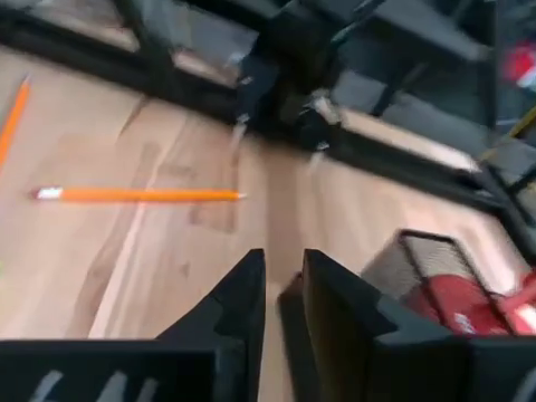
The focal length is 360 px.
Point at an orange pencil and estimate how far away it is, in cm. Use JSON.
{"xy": [70, 194], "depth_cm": 28.8}
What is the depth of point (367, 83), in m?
2.68
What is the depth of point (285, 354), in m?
0.26
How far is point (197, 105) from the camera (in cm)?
43.5
